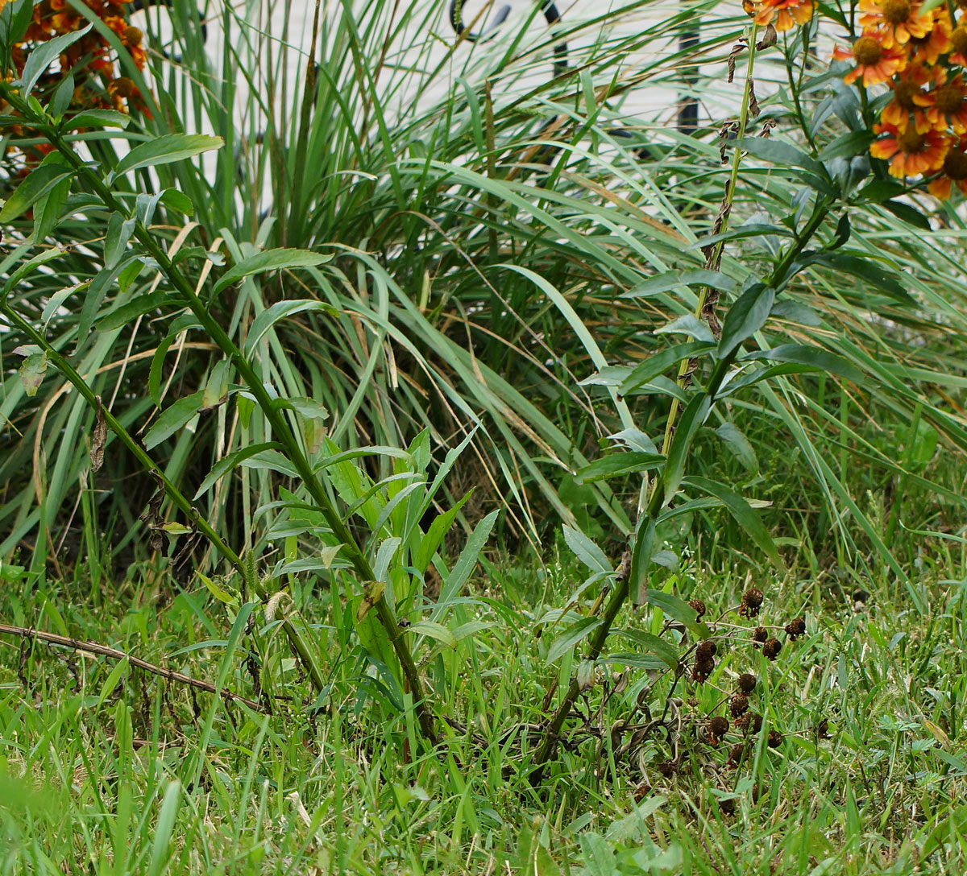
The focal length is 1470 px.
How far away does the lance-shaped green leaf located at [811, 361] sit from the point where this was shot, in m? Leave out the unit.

0.886

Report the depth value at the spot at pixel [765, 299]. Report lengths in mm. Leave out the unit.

874

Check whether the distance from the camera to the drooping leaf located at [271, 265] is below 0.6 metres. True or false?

false

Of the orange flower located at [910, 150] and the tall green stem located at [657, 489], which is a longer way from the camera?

tall green stem

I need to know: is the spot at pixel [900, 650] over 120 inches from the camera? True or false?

false

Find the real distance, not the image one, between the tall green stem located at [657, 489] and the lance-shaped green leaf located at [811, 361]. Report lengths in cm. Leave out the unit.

13.7

